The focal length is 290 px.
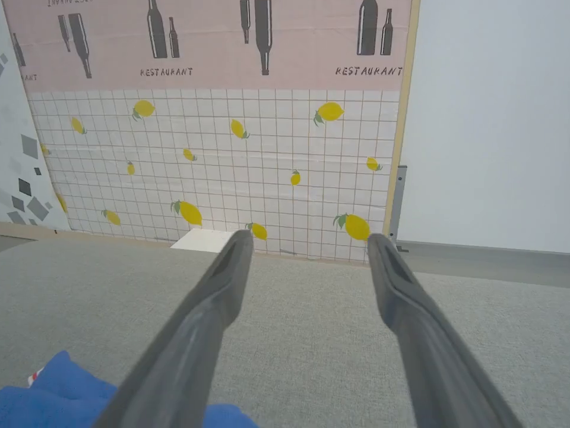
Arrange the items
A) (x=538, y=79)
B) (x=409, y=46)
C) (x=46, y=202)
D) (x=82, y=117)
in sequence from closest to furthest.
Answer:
(x=409, y=46) → (x=538, y=79) → (x=82, y=117) → (x=46, y=202)

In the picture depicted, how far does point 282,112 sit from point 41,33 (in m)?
0.754

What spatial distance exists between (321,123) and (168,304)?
581 millimetres

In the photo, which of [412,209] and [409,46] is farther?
[412,209]

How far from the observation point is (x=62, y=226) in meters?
1.144

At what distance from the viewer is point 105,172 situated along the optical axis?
99.2 cm

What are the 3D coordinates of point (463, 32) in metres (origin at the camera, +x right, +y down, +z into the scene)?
(0.474, -0.482, 0.741)

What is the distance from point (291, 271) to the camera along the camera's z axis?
0.416 meters

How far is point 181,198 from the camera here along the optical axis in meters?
0.958

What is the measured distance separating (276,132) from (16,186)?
3.484 ft

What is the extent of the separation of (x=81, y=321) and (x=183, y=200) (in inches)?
25.91

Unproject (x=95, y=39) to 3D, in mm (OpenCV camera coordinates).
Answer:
(-529, -487, 810)

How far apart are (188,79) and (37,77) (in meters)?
0.524

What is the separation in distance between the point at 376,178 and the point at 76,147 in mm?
969

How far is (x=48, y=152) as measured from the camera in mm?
1014

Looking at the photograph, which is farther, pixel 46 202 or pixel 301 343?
pixel 46 202

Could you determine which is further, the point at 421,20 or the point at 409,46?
the point at 421,20

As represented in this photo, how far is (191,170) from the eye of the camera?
90.9cm

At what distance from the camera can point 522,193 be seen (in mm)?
855

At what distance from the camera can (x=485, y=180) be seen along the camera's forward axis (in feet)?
2.845

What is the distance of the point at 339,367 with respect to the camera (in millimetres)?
274

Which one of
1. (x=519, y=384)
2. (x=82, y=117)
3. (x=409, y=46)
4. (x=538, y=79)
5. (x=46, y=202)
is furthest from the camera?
(x=46, y=202)

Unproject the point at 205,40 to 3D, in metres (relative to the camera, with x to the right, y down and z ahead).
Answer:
(-0.206, -0.445, 0.748)
